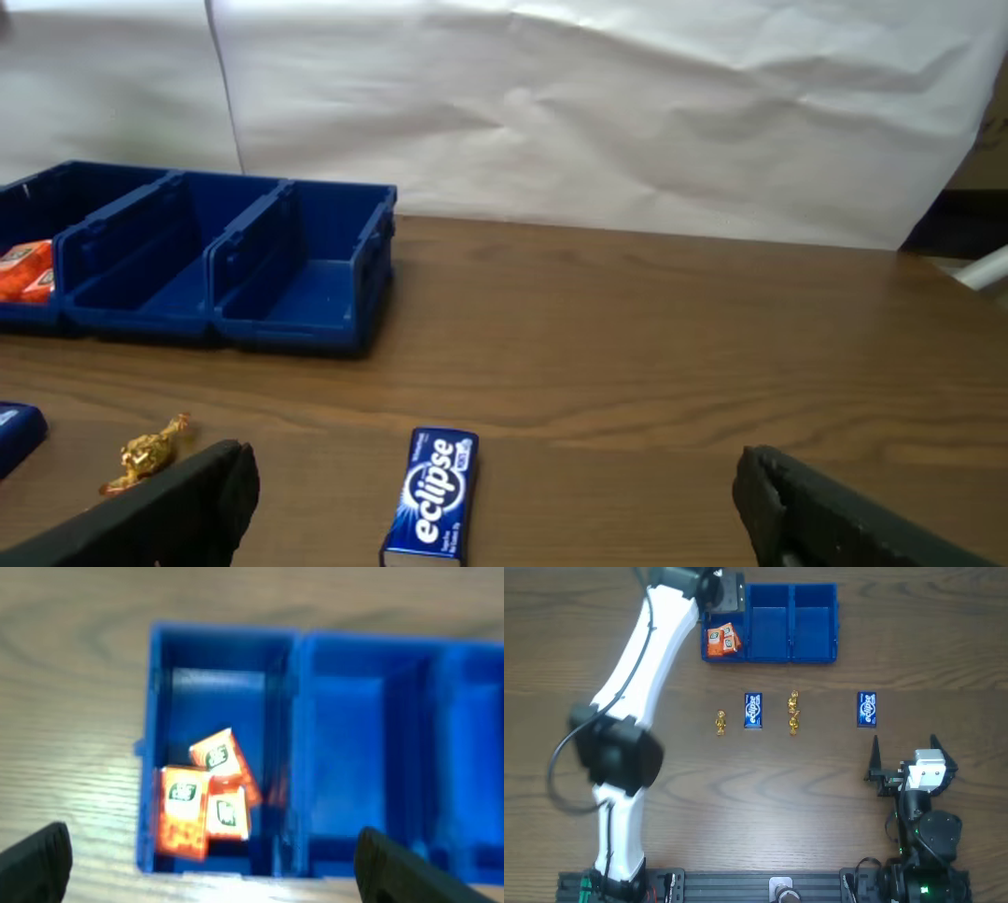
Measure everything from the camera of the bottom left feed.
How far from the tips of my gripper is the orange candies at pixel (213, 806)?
around 16.7 cm
